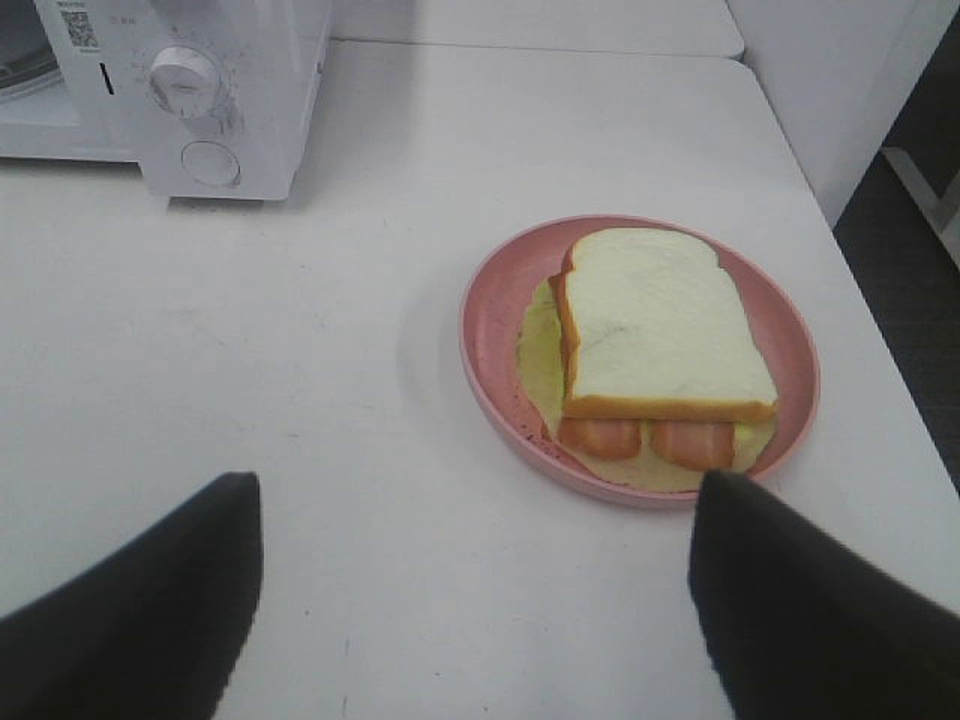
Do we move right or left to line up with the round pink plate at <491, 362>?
It's right for the round pink plate at <491, 362>.
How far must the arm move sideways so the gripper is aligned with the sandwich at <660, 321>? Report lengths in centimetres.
10.5 cm right, approximately.
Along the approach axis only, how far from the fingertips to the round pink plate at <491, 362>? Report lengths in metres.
0.304 m ahead.
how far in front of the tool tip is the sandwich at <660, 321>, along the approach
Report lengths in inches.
11.0 in from the fingertips.
